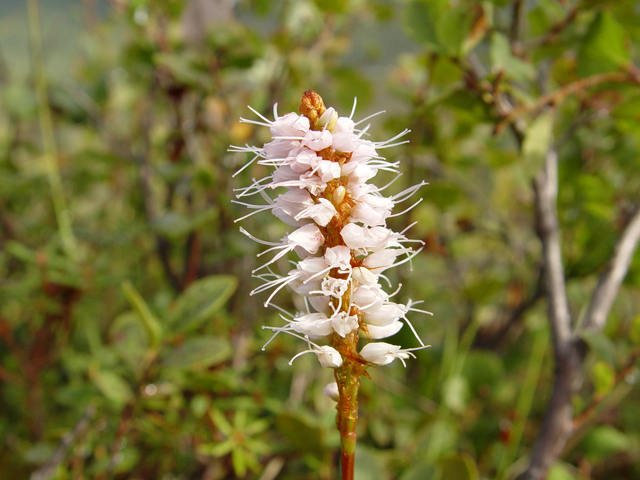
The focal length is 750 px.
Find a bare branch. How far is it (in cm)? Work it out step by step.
Position in the image: (552, 254)
Edge pixels: (548, 152), (562, 356)
Size in pixels = √((562 - 548)² + (356 - 152)²) = 204 px
Real size ≈ 5.2 cm
Distance from the camera = focal length × real size / size in pixels = 750 × 5.2 / 204 = 19.1 cm
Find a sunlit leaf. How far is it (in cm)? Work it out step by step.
Position in the image: (202, 301)
Edge pixels: (172, 324), (234, 277)
Size in pixels = √((234 - 172)² + (324 - 277)²) = 78 px
Real size ≈ 1.8 cm
Distance from the camera = focal length × real size / size in pixels = 750 × 1.8 / 78 = 17.3 cm
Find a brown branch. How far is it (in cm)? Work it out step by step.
Position in the image: (565, 93)
Edge pixels: (495, 128), (630, 70)
Size in pixels = √((630 - 495)² + (128 - 70)²) = 147 px
Real size ≈ 3.3 cm
Distance from the camera = focal length × real size / size in pixels = 750 × 3.3 / 147 = 16.8 cm
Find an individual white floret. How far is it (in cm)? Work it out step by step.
Position in the image: (386, 353)
Edge pixels: (360, 353), (429, 345)
Size in pixels = √((429 - 360)² + (353 - 345)²) = 69 px
Real size ≈ 1.1 cm
Distance from the camera = focal length × real size / size in pixels = 750 × 1.1 / 69 = 12.0 cm
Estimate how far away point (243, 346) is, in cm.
22.0
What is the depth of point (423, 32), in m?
0.170
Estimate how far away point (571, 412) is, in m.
0.186
